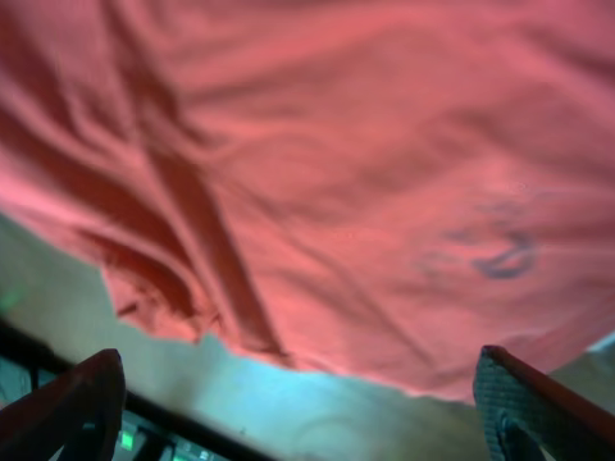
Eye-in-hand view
(1) ok so the surface at (301, 28) and the surface at (584, 30), which one is further away from the camera in this shot
Solution: surface at (301, 28)
(2) Checking: how far is the surface at (251, 410) from my camera right now? I need it in m. Number only.
Solution: 0.403
(3) How much farther from the camera is the surface at (283, 319) than the surface at (374, 124)? I need it in m. Number only.
Solution: 0.080
(4) the depth at the surface at (10, 69)? I need it in m. Number only.
Solution: 0.315
(5) Find the distance between the surface at (584, 30) and the surface at (283, 319). I need it in m. Number only.
Solution: 0.272
(6) Depth reading at the surface at (314, 142)? I need it in m. Number only.
Solution: 0.278
(7) Could you tell me how far apart the surface at (10, 69) and the surface at (251, 410) really are? I need it in m. Number only.
Solution: 0.360
